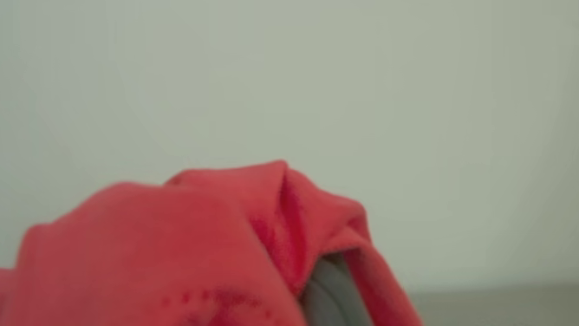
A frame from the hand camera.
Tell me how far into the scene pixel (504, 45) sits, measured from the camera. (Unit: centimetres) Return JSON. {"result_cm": 58.3}
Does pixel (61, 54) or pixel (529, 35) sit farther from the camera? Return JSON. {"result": "pixel (529, 35)"}
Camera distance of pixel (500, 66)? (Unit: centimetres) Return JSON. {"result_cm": 59.5}
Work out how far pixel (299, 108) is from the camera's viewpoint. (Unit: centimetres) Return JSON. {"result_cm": 54.3}
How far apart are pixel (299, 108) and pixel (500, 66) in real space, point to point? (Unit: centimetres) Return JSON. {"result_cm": 27.9}
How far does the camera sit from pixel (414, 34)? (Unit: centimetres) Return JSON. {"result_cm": 54.4}
